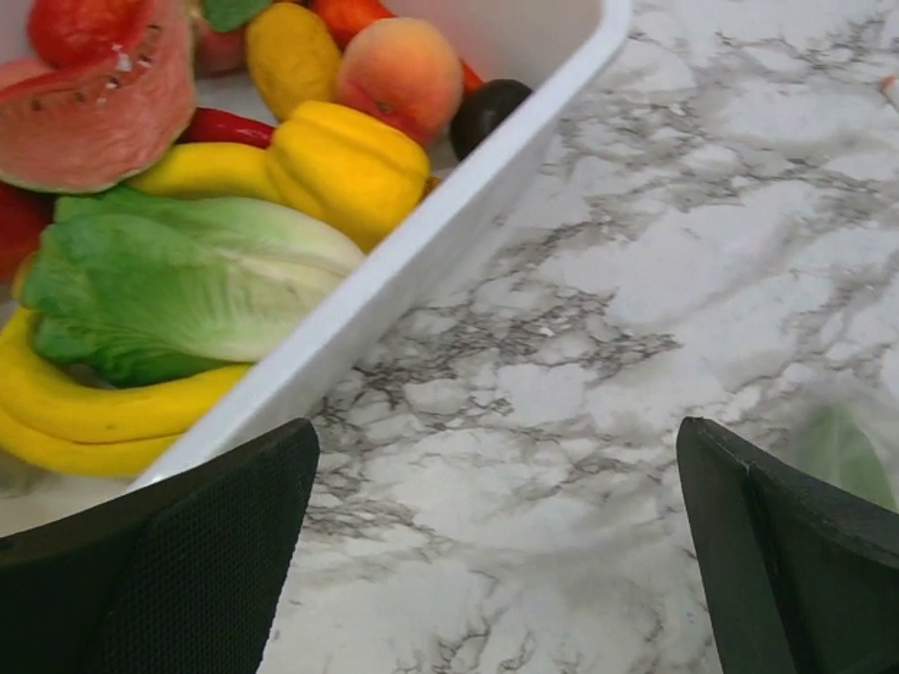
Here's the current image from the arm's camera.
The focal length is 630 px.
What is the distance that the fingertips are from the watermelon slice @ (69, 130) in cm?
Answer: 32.7
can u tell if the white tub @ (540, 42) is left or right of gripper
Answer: right
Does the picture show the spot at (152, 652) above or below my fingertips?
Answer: below
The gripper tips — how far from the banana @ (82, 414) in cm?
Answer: 25.8
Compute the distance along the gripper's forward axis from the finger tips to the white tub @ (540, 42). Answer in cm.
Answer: 29.2
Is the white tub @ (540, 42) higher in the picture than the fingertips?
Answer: yes
